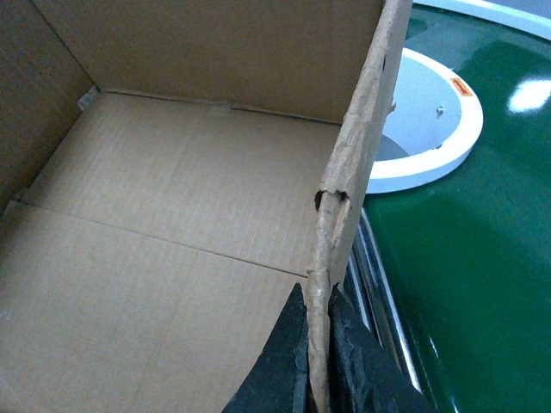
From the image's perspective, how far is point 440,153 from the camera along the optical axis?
57.6 cm

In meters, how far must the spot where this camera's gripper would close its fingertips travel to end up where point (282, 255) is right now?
0.173

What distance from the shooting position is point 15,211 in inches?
12.43

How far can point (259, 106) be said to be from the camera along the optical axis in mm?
331

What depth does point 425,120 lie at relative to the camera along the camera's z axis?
0.835 meters

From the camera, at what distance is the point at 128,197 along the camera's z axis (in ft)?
1.017

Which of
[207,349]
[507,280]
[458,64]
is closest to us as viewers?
[207,349]

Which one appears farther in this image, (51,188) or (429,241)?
(429,241)

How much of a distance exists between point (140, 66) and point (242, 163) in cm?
13.5

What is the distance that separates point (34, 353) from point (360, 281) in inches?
13.65

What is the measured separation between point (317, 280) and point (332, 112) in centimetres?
26.1

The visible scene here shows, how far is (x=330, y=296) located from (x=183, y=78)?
0.966 ft

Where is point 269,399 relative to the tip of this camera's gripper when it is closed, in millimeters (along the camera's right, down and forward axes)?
(-11, 10, -41)

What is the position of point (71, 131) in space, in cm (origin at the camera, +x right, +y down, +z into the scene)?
(-21.5, -8.3, 35.2)

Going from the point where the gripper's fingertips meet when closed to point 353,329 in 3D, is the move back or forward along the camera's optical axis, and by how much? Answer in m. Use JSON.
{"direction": "back", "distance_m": 0.025}

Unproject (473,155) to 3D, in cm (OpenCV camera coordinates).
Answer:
(36.2, -10.6, 64.3)

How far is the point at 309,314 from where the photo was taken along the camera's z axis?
0.254ft

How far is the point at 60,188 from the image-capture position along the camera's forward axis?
322 millimetres

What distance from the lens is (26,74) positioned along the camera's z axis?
305 mm

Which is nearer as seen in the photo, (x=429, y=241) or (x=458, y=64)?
(x=429, y=241)

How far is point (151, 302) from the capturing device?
10.39 inches

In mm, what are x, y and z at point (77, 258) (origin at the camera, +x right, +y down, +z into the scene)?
(-169, 39, 287)

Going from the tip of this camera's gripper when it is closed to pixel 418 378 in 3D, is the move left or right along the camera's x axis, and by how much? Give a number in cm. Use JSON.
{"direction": "right", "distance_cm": 14.1}

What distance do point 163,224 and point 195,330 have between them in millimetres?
94

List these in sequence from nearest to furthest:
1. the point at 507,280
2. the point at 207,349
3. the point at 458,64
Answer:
1. the point at 207,349
2. the point at 507,280
3. the point at 458,64

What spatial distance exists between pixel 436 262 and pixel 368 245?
0.094 m

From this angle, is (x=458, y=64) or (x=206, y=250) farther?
(x=458, y=64)
